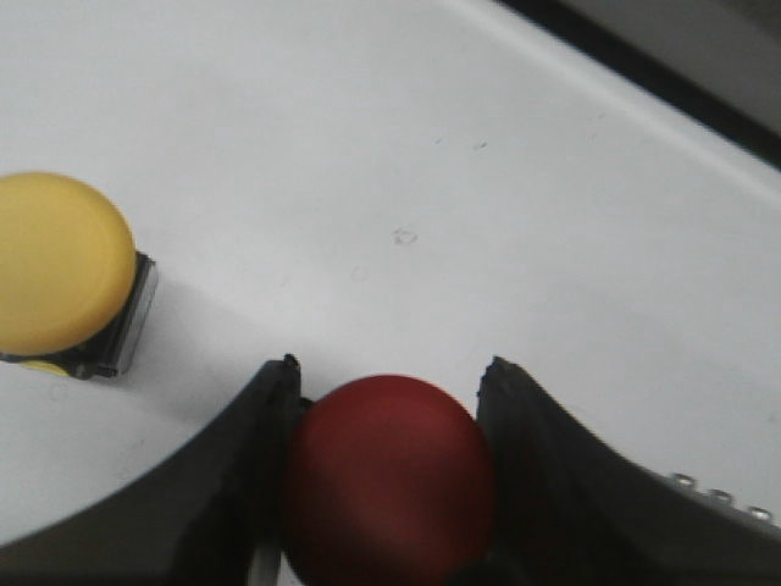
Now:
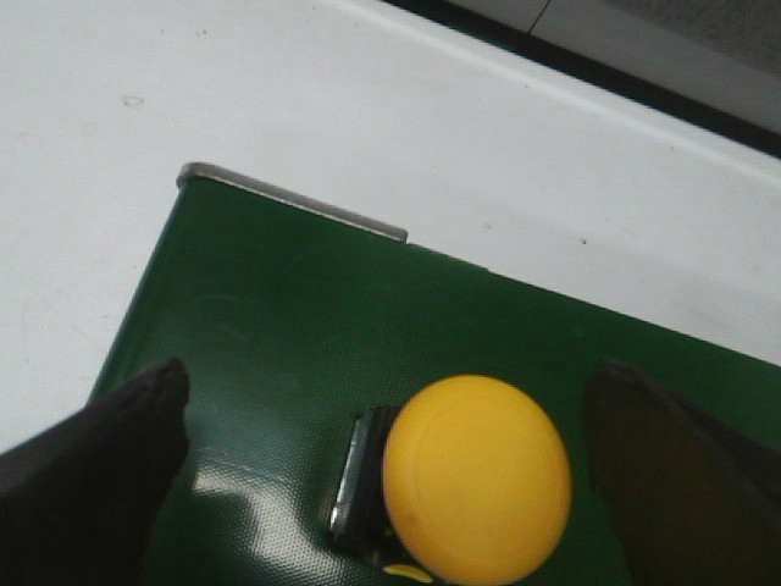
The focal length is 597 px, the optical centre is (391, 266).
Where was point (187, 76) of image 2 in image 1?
[463, 206]
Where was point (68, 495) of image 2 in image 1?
on the gripper
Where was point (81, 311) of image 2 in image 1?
hidden
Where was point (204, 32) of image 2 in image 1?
[482, 145]
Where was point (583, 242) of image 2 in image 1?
out of view
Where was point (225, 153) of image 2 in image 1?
[503, 313]
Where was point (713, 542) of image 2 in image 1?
on the gripper
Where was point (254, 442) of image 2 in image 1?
out of view
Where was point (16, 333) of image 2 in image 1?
hidden
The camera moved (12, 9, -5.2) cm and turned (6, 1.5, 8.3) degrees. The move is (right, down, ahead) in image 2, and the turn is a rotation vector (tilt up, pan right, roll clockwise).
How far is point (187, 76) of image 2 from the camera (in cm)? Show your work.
Same point in image 1: (463, 206)
Lens distortion: small
Without the rotation = (463, 206) rotated by (-6, -1.5, -8.3) degrees = (442, 260)
Disparity in x = 442 - 187 = 255 px
Pixels from centre = 442 - 391 = 51 px
Depth = (focal length · move right - pixels from centre · move ahead) / disparity = (597 · 12 - 51 · (-5.2)) / 255 = (7164 - (-265.2)) / 255 = 7429.2 / 255 = 29.1 cm
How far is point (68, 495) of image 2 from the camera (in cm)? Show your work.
Same point in image 1: it moves with the camera, so can't triangulate
Depth by eye ≈ 7.8 cm
